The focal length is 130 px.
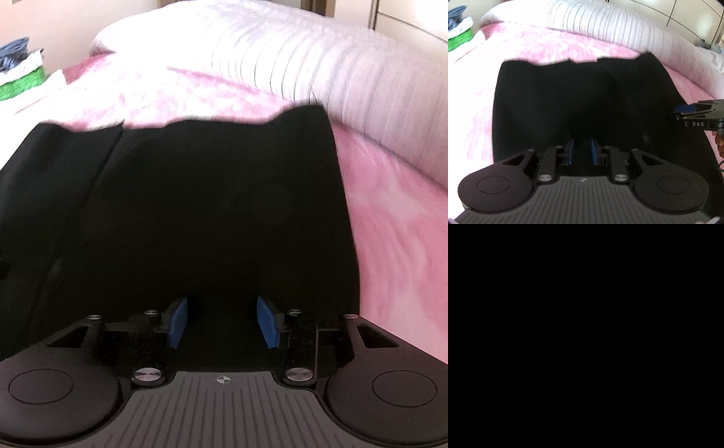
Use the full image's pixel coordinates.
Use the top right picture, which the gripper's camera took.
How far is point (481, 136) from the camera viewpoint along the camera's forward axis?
0.464 ft

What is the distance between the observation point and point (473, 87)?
7.52 inches

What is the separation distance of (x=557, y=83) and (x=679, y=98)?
28.3 cm

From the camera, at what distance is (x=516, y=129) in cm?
15.0

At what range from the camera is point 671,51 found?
12.53 inches

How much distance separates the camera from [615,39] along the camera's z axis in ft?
1.16

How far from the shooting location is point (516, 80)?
189 mm

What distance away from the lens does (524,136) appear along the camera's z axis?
149 millimetres

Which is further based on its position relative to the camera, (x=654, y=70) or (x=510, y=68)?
(x=654, y=70)

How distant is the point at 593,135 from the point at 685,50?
0.45 meters

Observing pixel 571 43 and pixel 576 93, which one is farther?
pixel 571 43

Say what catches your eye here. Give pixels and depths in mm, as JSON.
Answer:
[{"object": "black garment", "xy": [579, 103], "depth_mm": 193}, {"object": "white striped bolster", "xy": [612, 24], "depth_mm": 331}, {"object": "pink bedspread", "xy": [551, 46], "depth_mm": 323}]

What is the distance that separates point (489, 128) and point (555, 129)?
0.10 m

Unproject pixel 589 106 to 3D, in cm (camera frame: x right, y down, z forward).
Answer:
(0.8, -0.7, 19.5)

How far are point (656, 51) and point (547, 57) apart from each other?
1.087 feet

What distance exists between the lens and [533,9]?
1.121ft

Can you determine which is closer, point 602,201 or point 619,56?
point 602,201

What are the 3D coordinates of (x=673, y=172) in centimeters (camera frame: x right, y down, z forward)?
(5.2, 3.6, 5.6)
